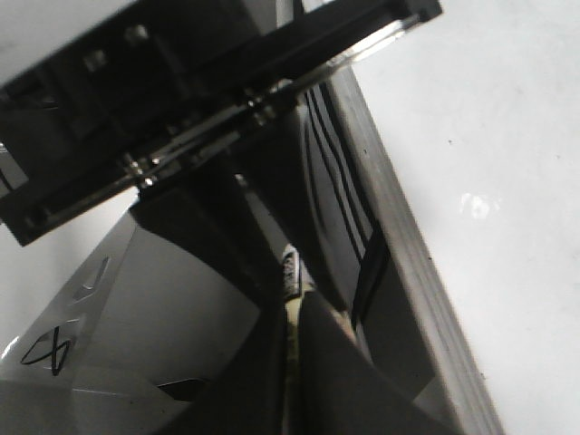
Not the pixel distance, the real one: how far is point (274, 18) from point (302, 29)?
About 1.5 centimeters.

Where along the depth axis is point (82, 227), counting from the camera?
About 41.3 centimeters.

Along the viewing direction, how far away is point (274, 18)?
About 13.5 centimeters.

